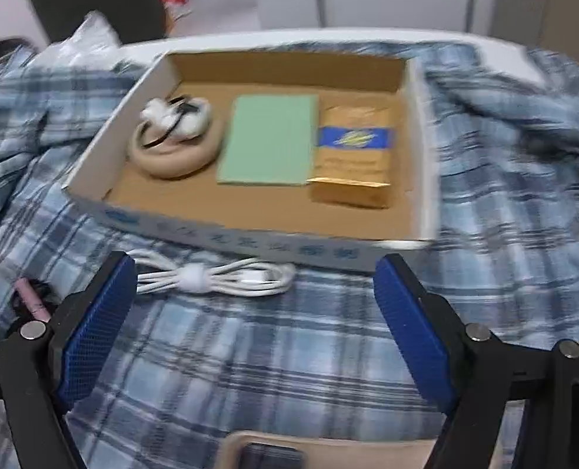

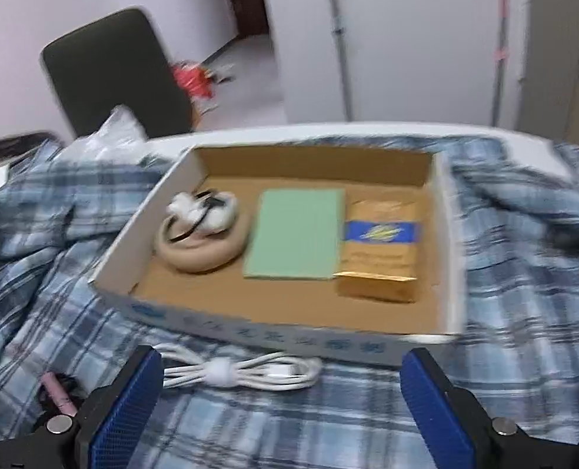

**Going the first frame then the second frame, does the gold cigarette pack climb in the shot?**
no

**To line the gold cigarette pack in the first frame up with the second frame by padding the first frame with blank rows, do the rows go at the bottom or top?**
top

